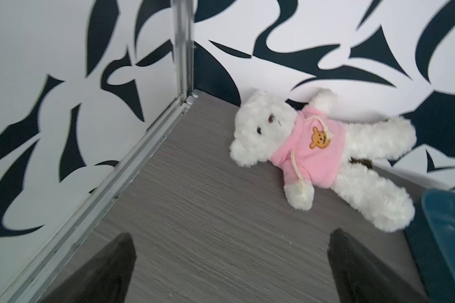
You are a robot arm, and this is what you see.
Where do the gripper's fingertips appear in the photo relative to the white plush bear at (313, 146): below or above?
below
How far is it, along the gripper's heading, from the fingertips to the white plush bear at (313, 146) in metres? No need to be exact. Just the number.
0.23
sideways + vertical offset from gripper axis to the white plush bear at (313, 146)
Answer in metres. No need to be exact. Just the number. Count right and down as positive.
[+0.14, +0.10]
